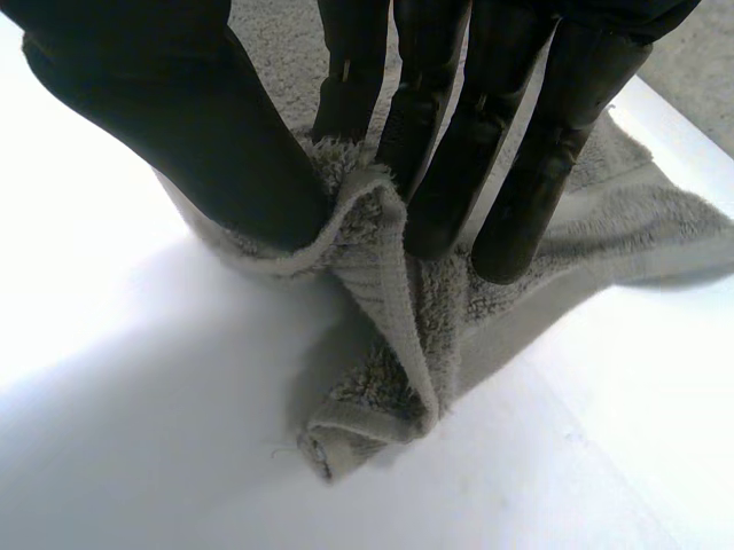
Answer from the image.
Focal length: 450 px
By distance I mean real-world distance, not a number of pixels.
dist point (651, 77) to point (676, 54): 33 mm
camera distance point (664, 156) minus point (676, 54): -99 mm
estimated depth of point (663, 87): 567 mm
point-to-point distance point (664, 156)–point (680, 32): 211 mm
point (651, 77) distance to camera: 572 mm
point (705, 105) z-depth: 543 mm
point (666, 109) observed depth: 544 mm
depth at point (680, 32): 540 mm
